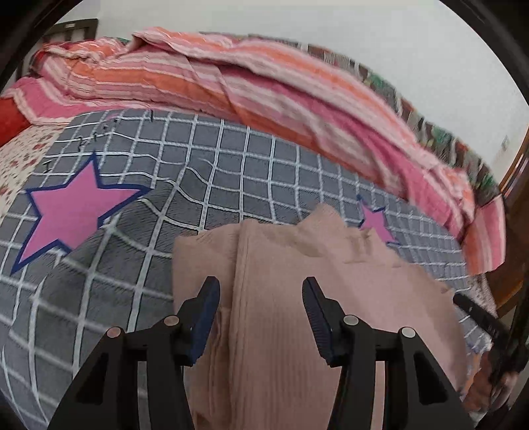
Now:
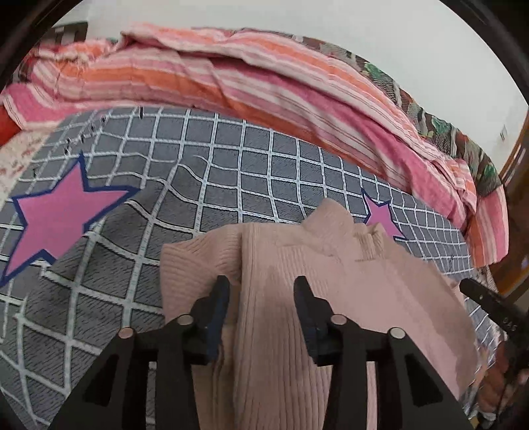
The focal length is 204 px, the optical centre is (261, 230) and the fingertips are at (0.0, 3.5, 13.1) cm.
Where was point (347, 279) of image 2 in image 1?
[337, 279]
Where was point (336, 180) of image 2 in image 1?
[333, 186]
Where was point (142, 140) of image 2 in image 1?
[152, 142]
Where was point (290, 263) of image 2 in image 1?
[284, 260]
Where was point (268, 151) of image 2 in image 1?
[270, 157]
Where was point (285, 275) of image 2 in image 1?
[279, 270]
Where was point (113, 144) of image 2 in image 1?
[124, 145]
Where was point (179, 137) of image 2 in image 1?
[187, 141]
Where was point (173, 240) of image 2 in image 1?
[182, 235]
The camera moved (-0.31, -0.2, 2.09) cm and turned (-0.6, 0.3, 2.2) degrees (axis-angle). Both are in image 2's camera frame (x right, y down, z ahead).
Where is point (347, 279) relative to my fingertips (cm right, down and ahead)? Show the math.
Match in image 1: (337, 279)
Lens distortion: too large to triangulate
Depth ≈ 17.1 cm
Right of the camera ≈ 7.9 cm
Down from the camera ≈ 4.4 cm
Offset = (right, down, depth) - fingertips = (7.9, 4.4, 17.1) - (0.0, 3.5, 13.1) = (7.9, 0.9, 4.0) cm
Would the fingertips close on that exact spot? no
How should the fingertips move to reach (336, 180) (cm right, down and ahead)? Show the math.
Match in image 1: (333, 186)
Lens distortion: small
Without the rotation = (333, 186) rotated by (0.6, -0.3, -2.2) degrees = (330, 181)
Shift in x = 330 - 336 = -6 px, too small to triangulate
Depth ≈ 30.0 cm
Right of the camera ≈ 11.8 cm
Down from the camera ≈ -7.8 cm
Offset = (right, down, depth) - fingertips = (11.8, -7.8, 30.0) - (0.0, 3.5, 13.1) = (11.8, -11.3, 16.9) cm
Would the fingertips close on that exact spot? no
